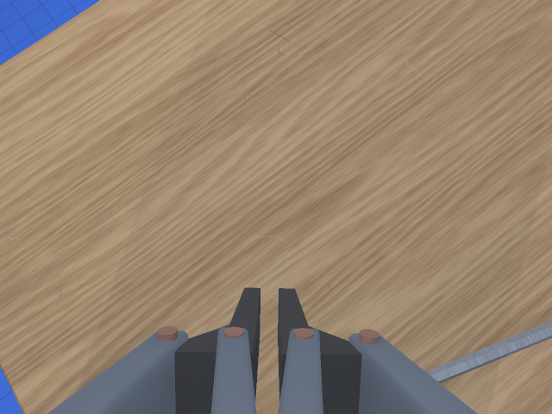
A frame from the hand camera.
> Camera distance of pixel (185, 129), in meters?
0.18 m.
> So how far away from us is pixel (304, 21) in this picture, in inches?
7 in.
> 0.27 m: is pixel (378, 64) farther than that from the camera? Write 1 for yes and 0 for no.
0
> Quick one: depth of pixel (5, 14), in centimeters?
100 cm.
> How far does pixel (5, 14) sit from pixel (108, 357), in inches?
46 in.
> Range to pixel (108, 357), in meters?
0.16 m.
